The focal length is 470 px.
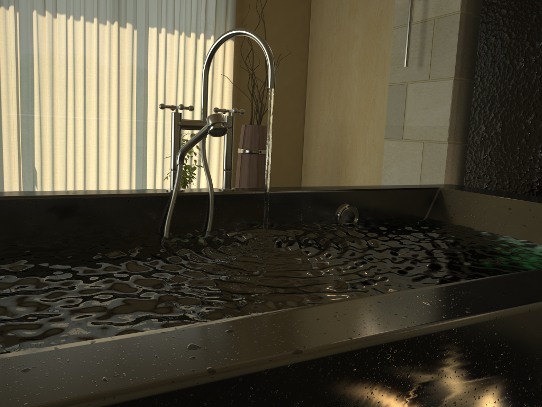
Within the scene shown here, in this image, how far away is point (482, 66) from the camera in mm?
2153

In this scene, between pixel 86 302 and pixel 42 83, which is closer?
pixel 86 302

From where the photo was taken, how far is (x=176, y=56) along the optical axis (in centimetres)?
345

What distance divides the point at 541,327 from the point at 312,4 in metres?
3.80

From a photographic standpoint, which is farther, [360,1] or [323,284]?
[360,1]

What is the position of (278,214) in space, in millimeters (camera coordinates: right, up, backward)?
(24, -59, -1497)

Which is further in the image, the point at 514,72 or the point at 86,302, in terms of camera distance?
the point at 514,72

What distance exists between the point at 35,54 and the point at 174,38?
3.07 feet

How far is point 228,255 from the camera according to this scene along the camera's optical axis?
112 centimetres

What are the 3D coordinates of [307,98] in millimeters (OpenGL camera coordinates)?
(311, 840, -4027)

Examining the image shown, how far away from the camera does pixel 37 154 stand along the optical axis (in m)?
3.11

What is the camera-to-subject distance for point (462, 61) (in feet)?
7.50

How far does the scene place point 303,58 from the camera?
3.98m

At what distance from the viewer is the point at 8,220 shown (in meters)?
1.14

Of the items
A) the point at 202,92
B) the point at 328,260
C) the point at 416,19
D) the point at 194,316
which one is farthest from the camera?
the point at 416,19

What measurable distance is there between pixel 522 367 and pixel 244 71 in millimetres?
3451

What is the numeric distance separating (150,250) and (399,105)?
1888 millimetres

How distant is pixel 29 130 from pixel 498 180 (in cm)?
279

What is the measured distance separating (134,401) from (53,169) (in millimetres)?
3155

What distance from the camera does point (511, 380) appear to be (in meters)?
0.54

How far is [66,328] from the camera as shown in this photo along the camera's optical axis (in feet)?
2.24

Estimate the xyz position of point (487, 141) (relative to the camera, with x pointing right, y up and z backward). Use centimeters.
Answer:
(99, 25, -214)

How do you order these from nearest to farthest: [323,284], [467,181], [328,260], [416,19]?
[323,284]
[328,260]
[467,181]
[416,19]
